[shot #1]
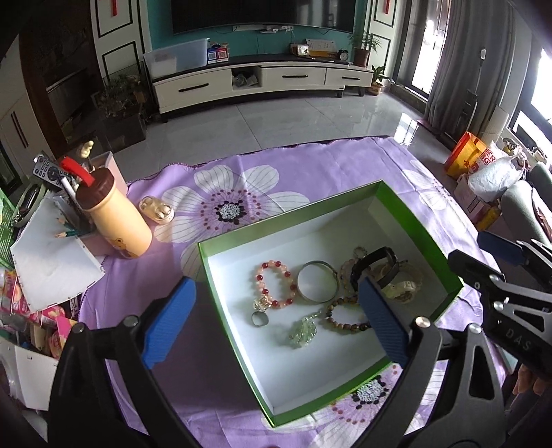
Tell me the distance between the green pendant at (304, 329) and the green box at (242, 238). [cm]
My estimate is 13.1 cm.
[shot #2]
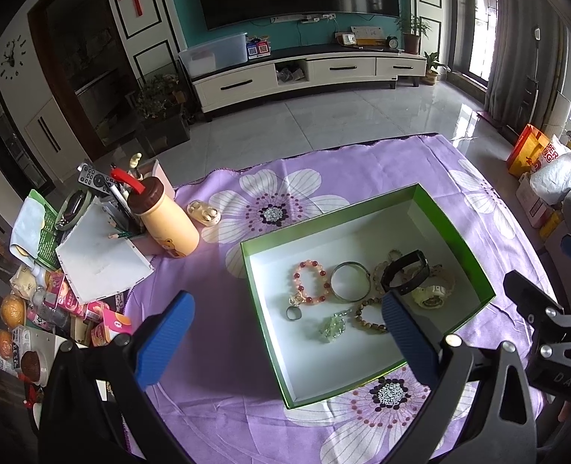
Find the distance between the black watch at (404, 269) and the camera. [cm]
That's 30.2 cm.
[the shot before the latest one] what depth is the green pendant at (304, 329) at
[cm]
I'd estimate 22.0 cm.
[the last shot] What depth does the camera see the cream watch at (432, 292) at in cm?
It's roughly 23.9 cm from the lens.
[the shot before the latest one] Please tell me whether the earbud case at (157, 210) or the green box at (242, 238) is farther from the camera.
My answer is the earbud case.
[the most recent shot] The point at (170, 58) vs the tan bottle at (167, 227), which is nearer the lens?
The tan bottle at (167, 227), I think.
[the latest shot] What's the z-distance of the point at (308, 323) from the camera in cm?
It's 28.5 cm away.
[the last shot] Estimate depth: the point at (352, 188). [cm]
Somewhere near 41.1 cm.
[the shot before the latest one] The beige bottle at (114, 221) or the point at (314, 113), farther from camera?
The point at (314, 113) is more distant.
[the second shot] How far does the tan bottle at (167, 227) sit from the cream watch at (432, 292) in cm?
About 38.2 cm apart.
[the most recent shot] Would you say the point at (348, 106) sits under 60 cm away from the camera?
no
